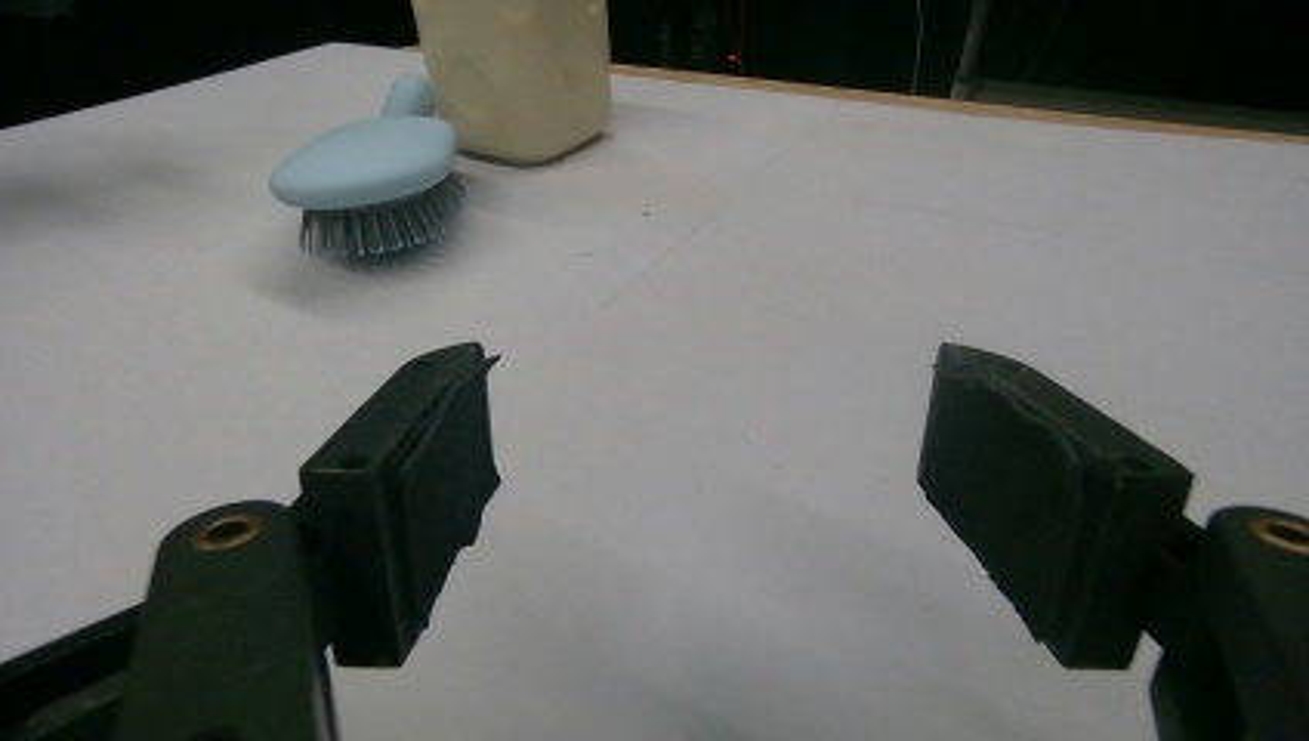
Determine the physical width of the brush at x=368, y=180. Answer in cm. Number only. 7.1
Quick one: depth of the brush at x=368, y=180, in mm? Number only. 248
